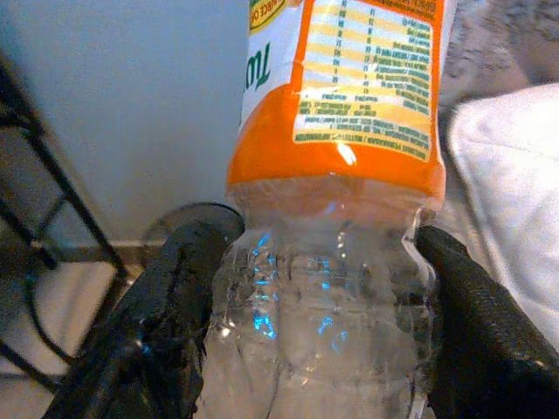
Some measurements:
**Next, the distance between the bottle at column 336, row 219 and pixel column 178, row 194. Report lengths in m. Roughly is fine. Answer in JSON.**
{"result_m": 0.84}

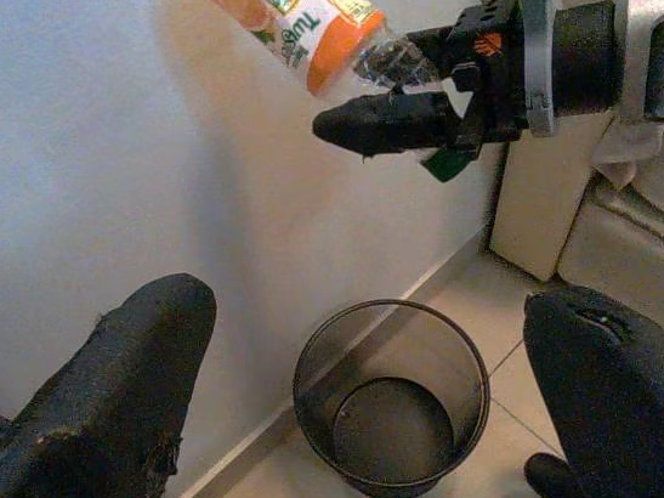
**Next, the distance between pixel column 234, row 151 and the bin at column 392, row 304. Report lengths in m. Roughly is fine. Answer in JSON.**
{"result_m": 0.42}

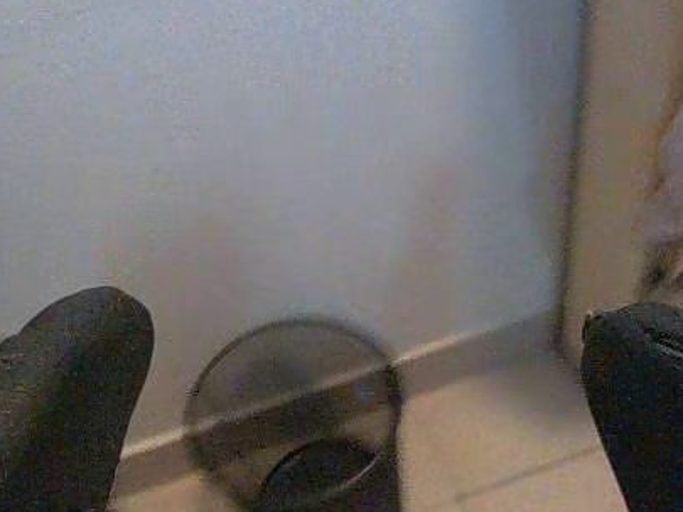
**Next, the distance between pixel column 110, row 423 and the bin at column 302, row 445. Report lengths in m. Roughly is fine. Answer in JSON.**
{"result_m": 0.92}

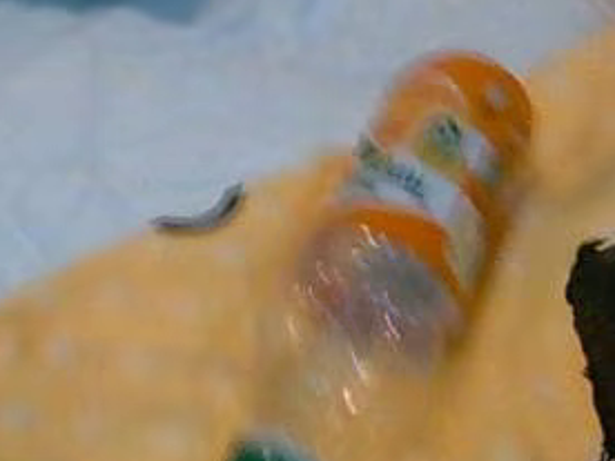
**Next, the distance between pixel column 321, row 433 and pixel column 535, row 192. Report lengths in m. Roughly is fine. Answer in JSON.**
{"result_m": 0.12}

